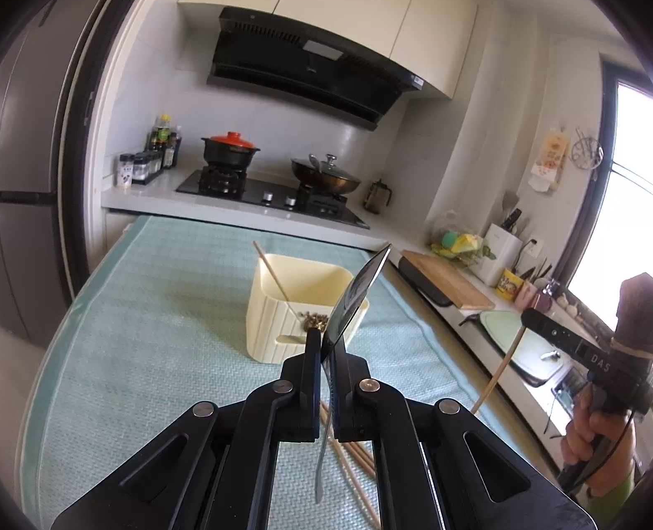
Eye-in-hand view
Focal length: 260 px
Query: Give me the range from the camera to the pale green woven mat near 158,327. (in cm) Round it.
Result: Looks like 34 cm.
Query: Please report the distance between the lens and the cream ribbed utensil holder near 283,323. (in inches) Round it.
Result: The camera is 13 in from the cream ribbed utensil holder near 283,323.
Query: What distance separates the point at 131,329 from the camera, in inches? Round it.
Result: Around 12 in.
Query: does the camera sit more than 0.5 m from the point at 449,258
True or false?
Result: True
